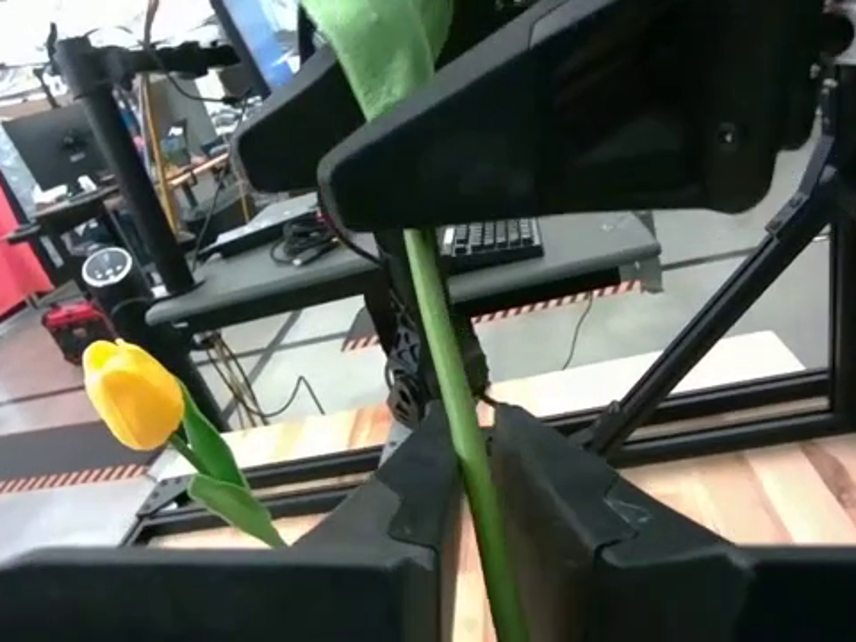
how far away is the green leaf at 229,500 from the camera in this shot
Use millimetres. Just the number.
269
how far away is the yellow flower from the camera in this shot
Use millimetres. Just the number.
224
Ignore everything else; how wide is the yellow flower? Use millimetres. Just the number.
29
How long is the yellow flower please? Use millimetres. Just the number.
46
